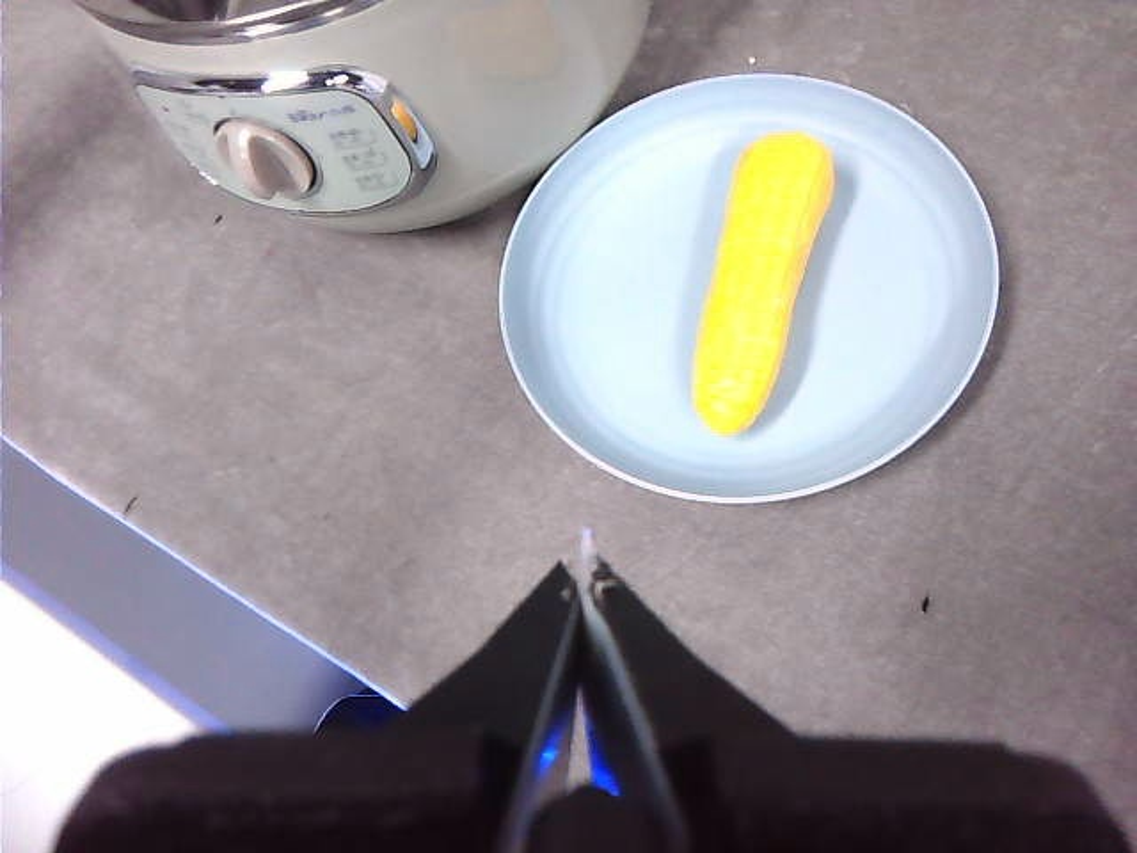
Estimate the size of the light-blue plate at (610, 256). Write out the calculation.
Actual size: about 19.9 cm
Opposite edges: (501, 288), (997, 288)
Size in the image = 997 - 501 = 496 px
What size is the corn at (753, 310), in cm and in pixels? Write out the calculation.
Actual size: about 13.1 cm
Opposite edges: (724, 434), (795, 131)
Size in the image = sqrt((795 - 724)^2 + (434 - 131)^2) = 311 px
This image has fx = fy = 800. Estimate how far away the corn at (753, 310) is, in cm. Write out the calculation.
Depth = focal length * actual size / size in the image = 800 * 13.1 / 311 = 33.7 cm
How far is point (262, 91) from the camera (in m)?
0.295
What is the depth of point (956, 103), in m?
0.364
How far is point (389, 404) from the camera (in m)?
0.368
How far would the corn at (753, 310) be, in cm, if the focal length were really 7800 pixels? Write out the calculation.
Depth = focal length * actual size / size in the image = 7800 * 13.1 / 311 = 328.6 cm
